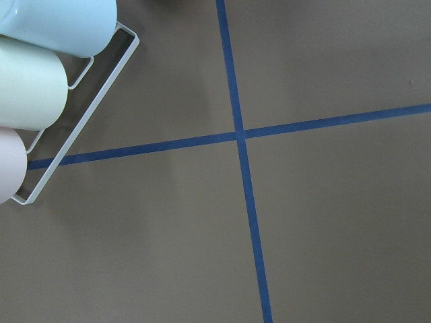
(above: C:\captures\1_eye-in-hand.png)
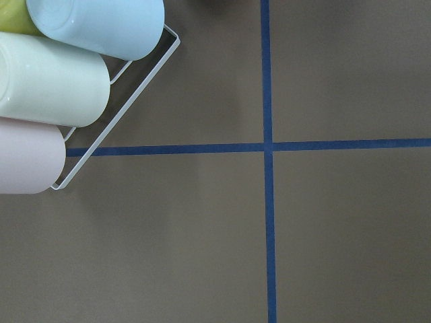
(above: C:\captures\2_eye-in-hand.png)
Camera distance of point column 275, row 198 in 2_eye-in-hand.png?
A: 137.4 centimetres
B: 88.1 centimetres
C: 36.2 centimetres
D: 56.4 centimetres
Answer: C
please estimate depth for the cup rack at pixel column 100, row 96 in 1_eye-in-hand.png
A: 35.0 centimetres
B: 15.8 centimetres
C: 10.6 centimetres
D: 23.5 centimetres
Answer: A
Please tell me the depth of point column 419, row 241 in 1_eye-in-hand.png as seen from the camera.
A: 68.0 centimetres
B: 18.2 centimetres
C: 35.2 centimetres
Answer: C
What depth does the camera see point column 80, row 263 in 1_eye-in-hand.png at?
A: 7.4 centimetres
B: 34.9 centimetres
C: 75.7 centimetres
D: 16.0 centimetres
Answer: B
